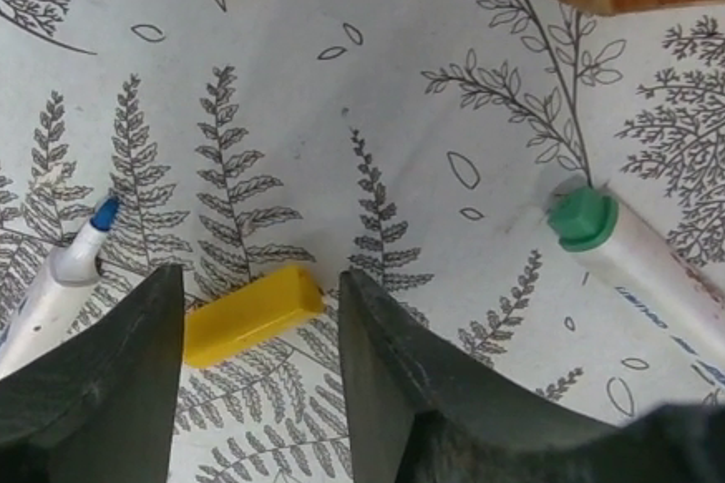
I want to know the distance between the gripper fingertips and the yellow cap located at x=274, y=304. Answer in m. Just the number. 0.006
